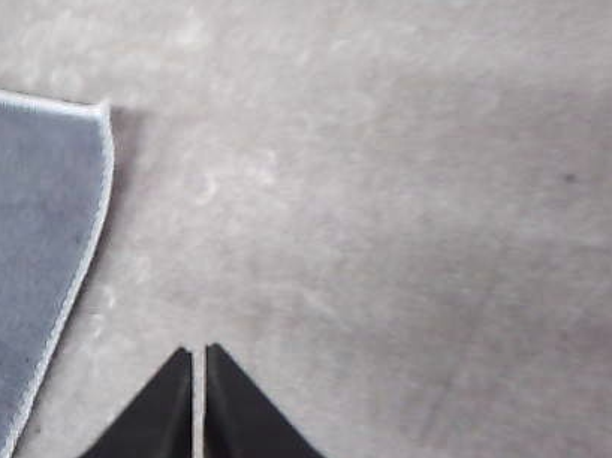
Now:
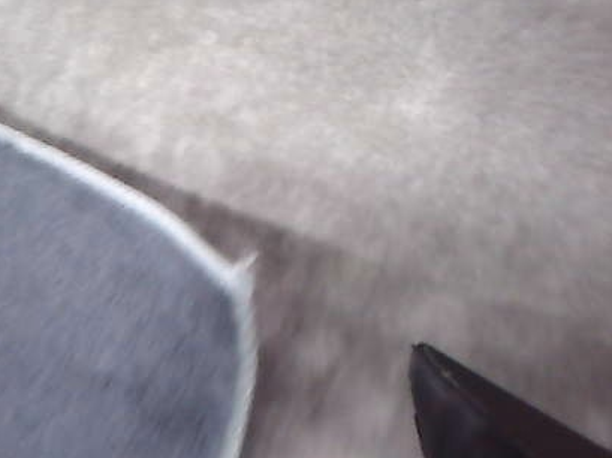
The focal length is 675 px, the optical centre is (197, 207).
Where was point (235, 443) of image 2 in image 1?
[104, 212]
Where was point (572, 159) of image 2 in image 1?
[254, 52]
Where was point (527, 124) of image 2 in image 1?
[235, 40]
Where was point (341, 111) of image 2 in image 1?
[148, 44]
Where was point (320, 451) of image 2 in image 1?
[149, 202]
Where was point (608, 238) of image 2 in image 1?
[269, 82]
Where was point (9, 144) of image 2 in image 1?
out of view
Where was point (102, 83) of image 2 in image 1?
out of view
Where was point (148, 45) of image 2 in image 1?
[26, 21]
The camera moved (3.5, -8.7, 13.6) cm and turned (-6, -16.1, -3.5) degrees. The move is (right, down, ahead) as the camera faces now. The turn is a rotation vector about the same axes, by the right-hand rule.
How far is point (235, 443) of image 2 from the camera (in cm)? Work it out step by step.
Match in image 1: (104, 212)
Lens distortion: small
Without the rotation = (104, 212) rotated by (6, 16.1, 3.5) degrees = (297, 141)
Shift in y = 141 - 443 = -302 px
Pixels from centre = 141 - 207 = -66 px
Depth = (focal length * move down - pixels from centre * move ahead) / shift = (675 * (-8.7) - (-66) * 13.6) / (-302) = (-5872.5 - (-897.6)) / (-302) = -4974.9 / (-302) = 16.5 cm
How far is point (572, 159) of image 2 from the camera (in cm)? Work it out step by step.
Match in image 1: (254, 52)
Lens distortion: small
Without the rotation = (254, 52) rotated by (6, 16.1, 3.5) degrees = (473, -28)
Shift in y = -28 - 159 = -187 px
Pixels from centre = -28 - 207 = -235 px
Depth = (focal length * move down - pixels from centre * move ahead) / shift = (675 * (-8.7) - (-235) * 13.6) / (-187) = (-5872.5 - (-3196)) / (-187) = -2676.5 / (-187) = 14.3 cm
